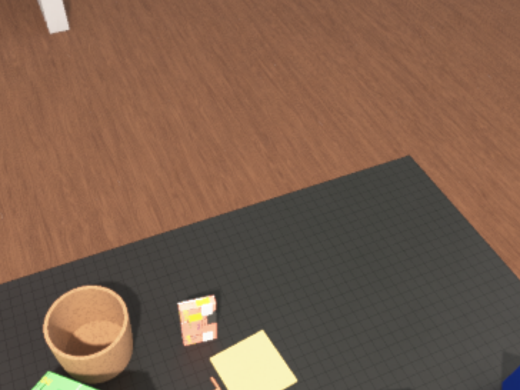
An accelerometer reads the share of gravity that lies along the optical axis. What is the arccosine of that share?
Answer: approximately 42°
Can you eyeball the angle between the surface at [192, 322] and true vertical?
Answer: approximately 0°
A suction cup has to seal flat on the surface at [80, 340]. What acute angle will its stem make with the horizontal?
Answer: approximately 89°
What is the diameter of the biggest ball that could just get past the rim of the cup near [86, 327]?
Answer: approximately 6.8 centimeters
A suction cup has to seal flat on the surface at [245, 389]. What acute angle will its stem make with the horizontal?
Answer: approximately 90°
